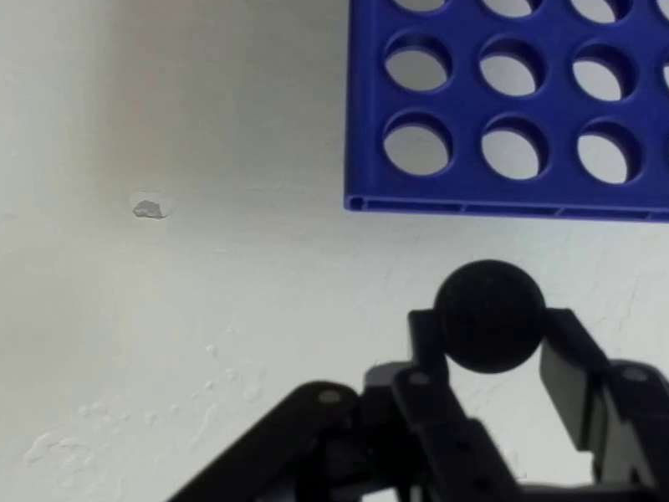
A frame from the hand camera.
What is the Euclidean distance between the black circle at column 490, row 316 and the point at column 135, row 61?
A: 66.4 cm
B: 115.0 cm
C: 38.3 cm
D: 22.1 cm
D

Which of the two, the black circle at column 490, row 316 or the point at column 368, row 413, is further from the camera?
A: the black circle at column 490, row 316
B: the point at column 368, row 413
A

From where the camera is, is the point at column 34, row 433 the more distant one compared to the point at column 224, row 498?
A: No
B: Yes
B

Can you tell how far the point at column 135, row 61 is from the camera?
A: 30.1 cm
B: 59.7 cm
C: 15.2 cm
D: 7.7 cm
A

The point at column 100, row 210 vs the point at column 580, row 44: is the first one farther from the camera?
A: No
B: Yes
B

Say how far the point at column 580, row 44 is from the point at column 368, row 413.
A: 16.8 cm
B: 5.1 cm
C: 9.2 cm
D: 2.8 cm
A

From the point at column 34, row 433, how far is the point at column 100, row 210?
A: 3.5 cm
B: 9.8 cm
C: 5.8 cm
B

